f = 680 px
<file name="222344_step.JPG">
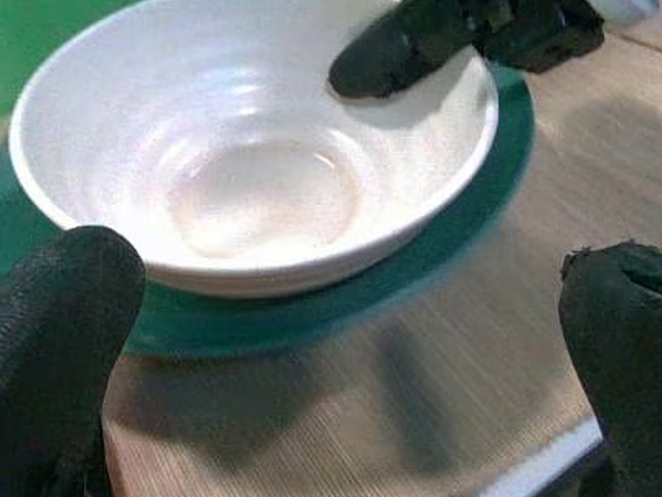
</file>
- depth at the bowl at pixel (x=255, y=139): 290 mm
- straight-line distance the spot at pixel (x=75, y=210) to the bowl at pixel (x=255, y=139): 93 mm
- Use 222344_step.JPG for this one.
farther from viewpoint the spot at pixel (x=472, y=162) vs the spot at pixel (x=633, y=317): the spot at pixel (x=472, y=162)
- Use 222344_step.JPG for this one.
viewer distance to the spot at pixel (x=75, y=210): 223 mm
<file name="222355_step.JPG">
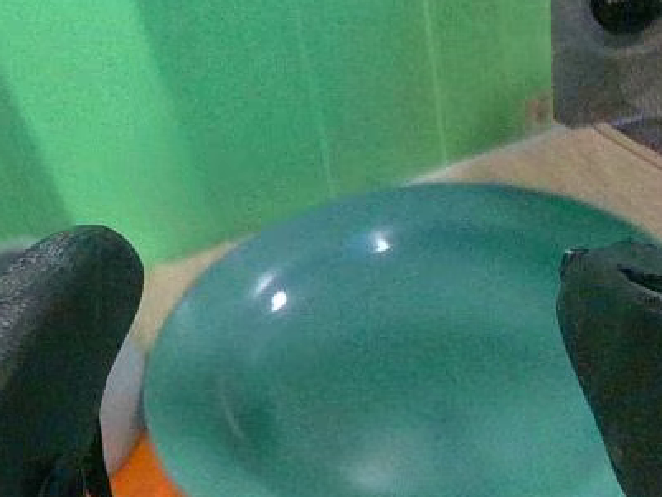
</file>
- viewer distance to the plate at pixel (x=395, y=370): 289 mm
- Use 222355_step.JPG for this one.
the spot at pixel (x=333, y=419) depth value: 277 mm
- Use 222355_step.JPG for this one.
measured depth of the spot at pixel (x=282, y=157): 410 mm
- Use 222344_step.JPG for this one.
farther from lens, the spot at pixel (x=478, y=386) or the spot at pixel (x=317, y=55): the spot at pixel (x=317, y=55)
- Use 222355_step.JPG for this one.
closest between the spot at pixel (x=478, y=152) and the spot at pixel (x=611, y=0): the spot at pixel (x=478, y=152)
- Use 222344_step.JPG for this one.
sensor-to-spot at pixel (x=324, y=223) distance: 262 mm
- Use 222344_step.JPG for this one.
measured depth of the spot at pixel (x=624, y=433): 86 mm
